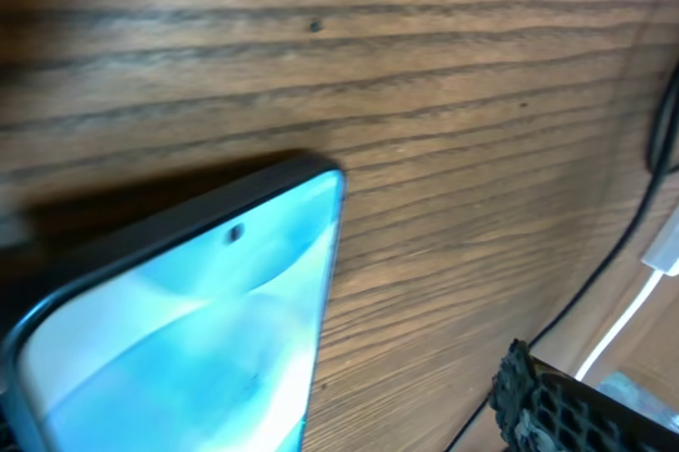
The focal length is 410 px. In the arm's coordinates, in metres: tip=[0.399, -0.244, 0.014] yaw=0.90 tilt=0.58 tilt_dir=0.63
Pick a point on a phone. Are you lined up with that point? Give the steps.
Phone: at (160, 345)
Going straight down, the gripper lands at: (279, 334)
Offset right in the picture ≈ -0.028 m
Offset up in the picture ≈ 0.019 m (measured parallel to the ground, though from here the point appears below the landing spot)
Picture right, in the arm's axes = (cos(yaw), sin(yaw)) = (cos(0.90), sin(0.90)) = (0.622, 0.783)
Picture up, in the arm's axes = (-sin(yaw), cos(yaw)) = (-0.783, 0.622)
Move = offset right × picture right + offset up × picture up = -0.028 × (0.622, 0.783) + 0.019 × (-0.783, 0.622) = (-0.032, -0.010) m
Target = tip + move = (0.399, -0.244) + (-0.032, -0.010) = (0.367, -0.254) m
Length of the move = √((-0.032)² + (-0.010)²) = 0.034 m
Lined up (within 0.02 m)? 0.034 ≥ 0.02, so no
